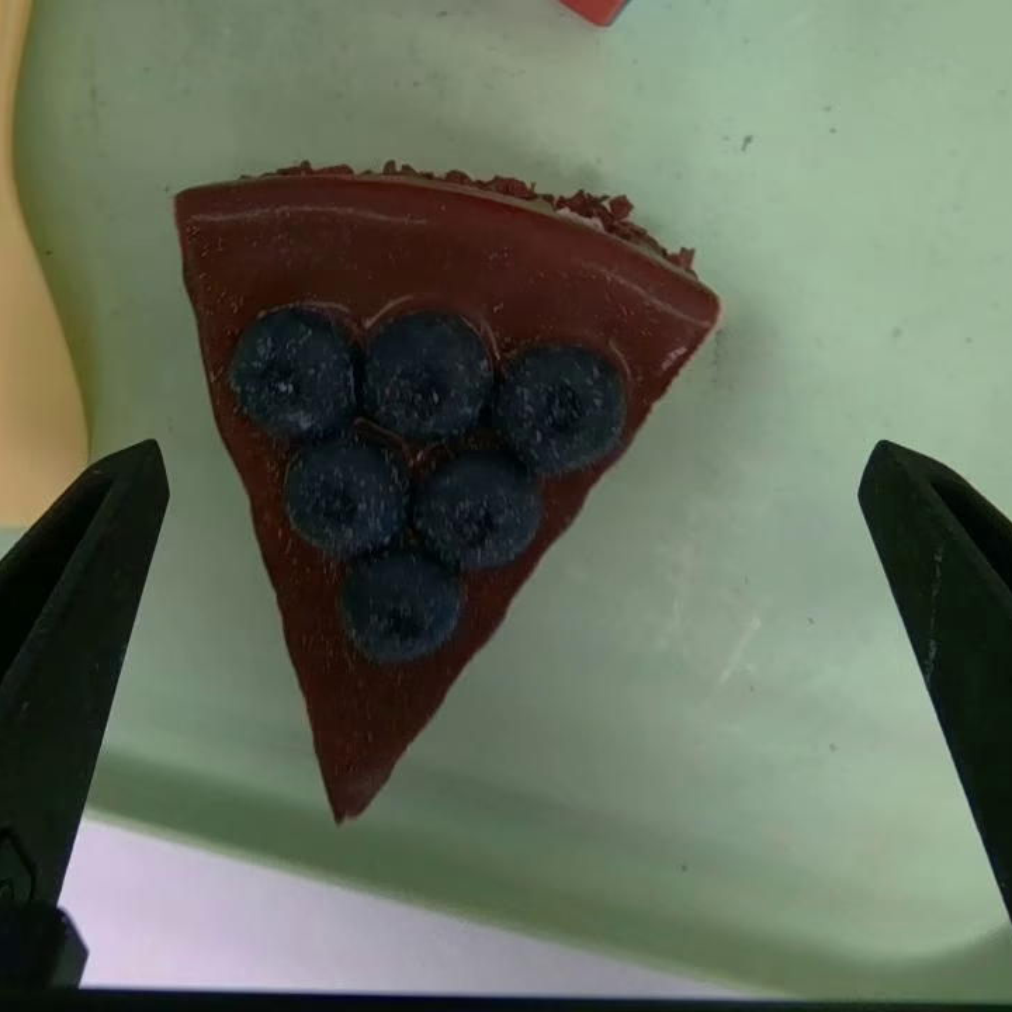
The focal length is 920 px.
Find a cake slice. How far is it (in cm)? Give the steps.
Pixel: (453, 321)
Opposite edges: (251, 509), (667, 386)
Span in pixels = √((667 - 251)² + (509 - 386)²) = 434 px
Actual span ≈ 5.7 cm
Distance = focal length × actual span / span in pixels = 920 × 5.7 / 434 = 12.1 cm
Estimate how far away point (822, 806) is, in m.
0.174
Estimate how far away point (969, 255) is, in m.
0.150
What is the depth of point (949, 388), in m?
0.155
